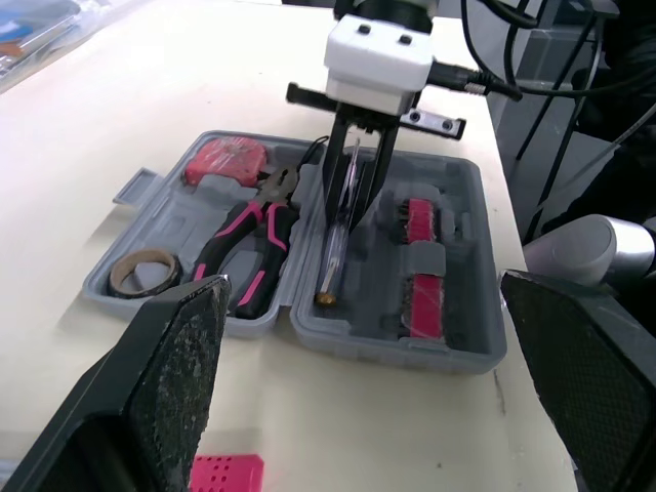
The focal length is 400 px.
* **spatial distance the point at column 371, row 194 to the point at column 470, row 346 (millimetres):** 110
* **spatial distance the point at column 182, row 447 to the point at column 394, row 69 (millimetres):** 147
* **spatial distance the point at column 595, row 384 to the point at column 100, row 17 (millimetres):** 743
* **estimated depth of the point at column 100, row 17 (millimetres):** 587
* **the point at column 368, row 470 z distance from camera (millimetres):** 175
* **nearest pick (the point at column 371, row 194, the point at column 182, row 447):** point at column 182, row 447
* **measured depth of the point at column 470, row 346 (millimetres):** 215
